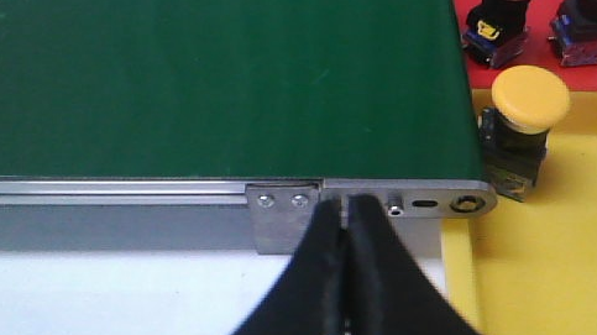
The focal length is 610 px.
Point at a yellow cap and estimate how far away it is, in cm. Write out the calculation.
Position in the image: (530, 97)
Edges: (504, 70), (556, 122)
Size in pixels = sqrt((556 - 504)^2 + (122 - 70)^2) = 74 px
Real size ≈ 3.6 cm
Distance = focal length * real size / size in pixels = 610 * 3.6 / 74 = 29.7 cm
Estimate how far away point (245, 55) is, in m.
0.317
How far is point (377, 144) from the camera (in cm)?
28.5
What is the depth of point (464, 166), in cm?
27.8
